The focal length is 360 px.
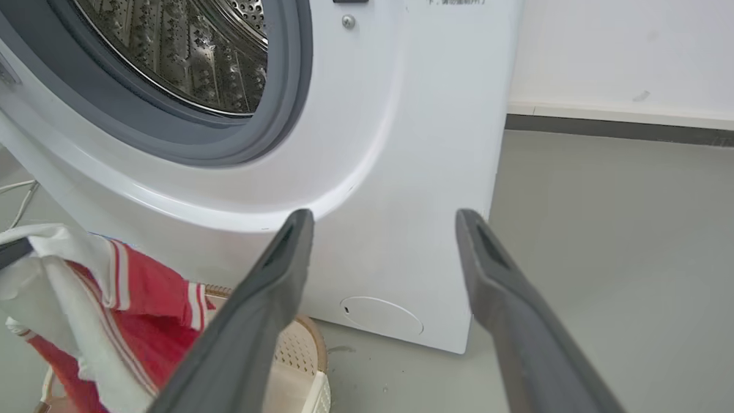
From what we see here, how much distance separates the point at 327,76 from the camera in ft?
0.865

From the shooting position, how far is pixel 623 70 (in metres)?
0.704

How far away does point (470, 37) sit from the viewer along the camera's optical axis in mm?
193

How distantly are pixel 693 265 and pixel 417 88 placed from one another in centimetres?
63.6

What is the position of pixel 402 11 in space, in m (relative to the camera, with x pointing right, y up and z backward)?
(0.020, 0.110, -0.197)

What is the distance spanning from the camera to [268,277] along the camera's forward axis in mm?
86

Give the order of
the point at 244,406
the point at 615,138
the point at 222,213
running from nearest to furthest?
the point at 244,406
the point at 222,213
the point at 615,138

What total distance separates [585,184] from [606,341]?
34.4cm

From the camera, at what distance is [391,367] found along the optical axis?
1.734ft

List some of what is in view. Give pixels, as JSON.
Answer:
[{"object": "drum", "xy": [168, 27]}]

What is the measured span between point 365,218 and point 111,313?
21.2 cm

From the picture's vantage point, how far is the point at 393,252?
364 millimetres

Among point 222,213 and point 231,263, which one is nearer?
point 222,213

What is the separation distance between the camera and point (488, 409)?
471 mm

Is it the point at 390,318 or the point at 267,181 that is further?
the point at 390,318

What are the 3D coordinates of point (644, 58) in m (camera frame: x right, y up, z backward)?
(0.553, 0.296, -0.673)

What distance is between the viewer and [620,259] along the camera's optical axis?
593 millimetres

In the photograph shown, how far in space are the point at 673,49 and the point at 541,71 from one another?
0.786 ft
